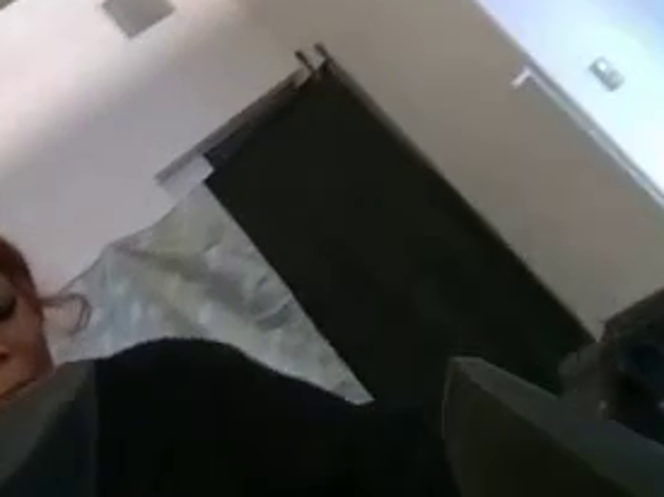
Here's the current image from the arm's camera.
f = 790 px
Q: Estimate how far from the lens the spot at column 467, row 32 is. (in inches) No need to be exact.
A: Looks like 107 in.
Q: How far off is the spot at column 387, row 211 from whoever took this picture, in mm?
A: Depth: 2159 mm.
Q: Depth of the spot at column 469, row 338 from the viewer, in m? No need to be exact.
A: Estimated at 2.18 m.
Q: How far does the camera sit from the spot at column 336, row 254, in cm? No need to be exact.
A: Estimated at 213 cm.
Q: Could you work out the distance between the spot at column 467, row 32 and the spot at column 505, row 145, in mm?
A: About 433 mm, straight-line.
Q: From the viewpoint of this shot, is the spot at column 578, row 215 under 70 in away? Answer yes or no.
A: No
